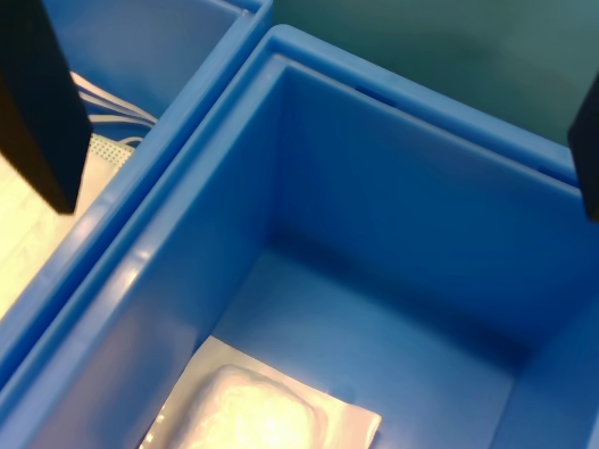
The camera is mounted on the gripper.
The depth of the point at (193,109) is 233 mm.
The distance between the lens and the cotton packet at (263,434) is 273 mm.
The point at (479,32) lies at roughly 269 mm from the camera.
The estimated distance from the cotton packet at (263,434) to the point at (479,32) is 176 mm.
